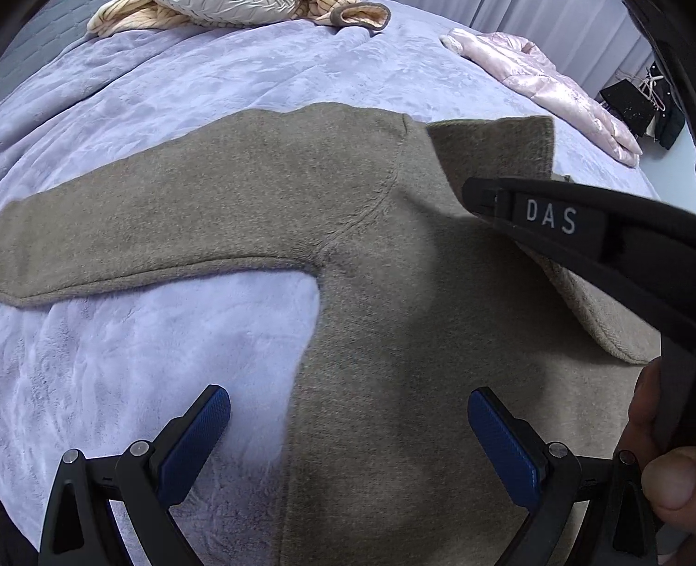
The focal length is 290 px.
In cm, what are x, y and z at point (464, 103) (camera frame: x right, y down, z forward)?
(15.3, -24.2, 30.4)

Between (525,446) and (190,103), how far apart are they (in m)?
0.358

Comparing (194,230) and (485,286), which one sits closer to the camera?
(194,230)

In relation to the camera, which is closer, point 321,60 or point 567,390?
point 567,390

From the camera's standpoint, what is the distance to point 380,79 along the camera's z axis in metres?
0.284

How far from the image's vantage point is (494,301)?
163mm

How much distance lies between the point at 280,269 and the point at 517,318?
5.85 inches

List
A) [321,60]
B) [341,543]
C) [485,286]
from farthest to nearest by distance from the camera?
[321,60] → [485,286] → [341,543]

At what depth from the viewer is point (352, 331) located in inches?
5.46

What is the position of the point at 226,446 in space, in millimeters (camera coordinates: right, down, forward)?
(-54, 70, 102)

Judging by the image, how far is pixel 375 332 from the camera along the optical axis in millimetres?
140

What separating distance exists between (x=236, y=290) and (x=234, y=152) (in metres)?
0.101

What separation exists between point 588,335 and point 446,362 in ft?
0.470

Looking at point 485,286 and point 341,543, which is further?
point 485,286

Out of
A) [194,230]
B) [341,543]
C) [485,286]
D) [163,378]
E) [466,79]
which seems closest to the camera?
[341,543]

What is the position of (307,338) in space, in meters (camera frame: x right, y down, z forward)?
(-0.020, 0.027, 0.135)

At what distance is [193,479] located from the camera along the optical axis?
0.066 meters

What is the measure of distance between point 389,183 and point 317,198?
0.054 m

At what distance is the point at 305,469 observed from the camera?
103mm

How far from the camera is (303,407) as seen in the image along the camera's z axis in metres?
0.118

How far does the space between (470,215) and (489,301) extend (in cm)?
6.8

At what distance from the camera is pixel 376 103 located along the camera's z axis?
9.90 inches

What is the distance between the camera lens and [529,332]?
158mm
